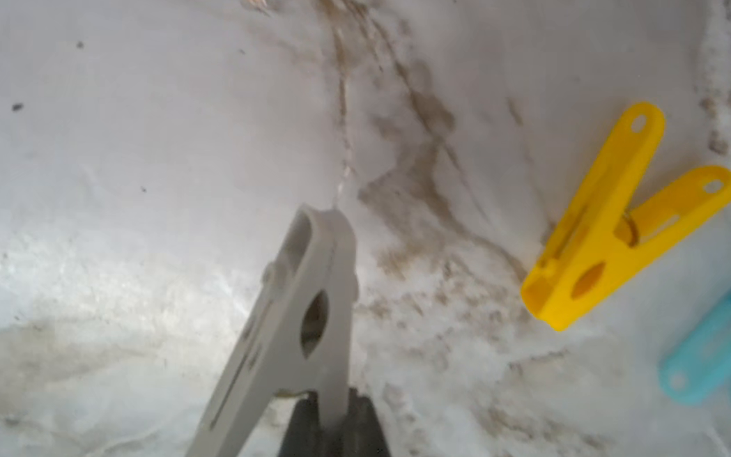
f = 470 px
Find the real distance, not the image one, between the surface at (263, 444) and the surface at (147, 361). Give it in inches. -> Somewhere around 1.7 in.
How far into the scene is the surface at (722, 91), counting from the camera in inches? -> Approximately 4.7 in.
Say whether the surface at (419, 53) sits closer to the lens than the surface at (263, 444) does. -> yes
